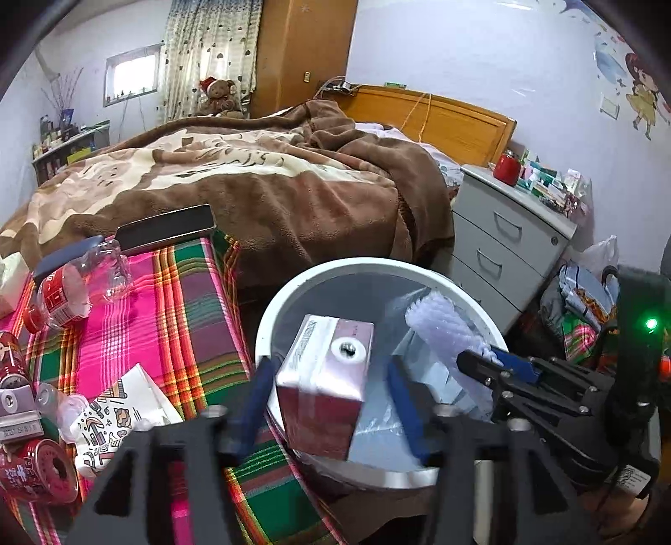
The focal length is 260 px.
Report the depth value at the spot at (520,392).
a) 56 mm
b) 202 mm
c) 106 mm
Answer: c)
Please verify whether the lens is less than 600 mm from the spot at (219,239).
a) Yes
b) No
Answer: a)
What's the depth to the spot at (188,157)?
a) 1454 mm
b) 2084 mm
c) 707 mm
d) 1014 mm
Answer: c)
Is the spot at (116,320) further away from the camera than the spot at (542,375)?
a) No
b) Yes
Answer: b)
What's the z-distance of the spot at (197,390) from the camera?
a) 77 mm
b) 159 mm
c) 37 mm
Answer: b)
Please report the distance between the lens and the spot at (225,298).
a) 238 mm
b) 141 mm
Answer: a)
If you measured straight from the spot at (188,157) to the spot at (116,320) with a ruler, what would you get?
a) 788 mm
b) 3962 mm
c) 2313 mm
d) 1350 mm
Answer: a)
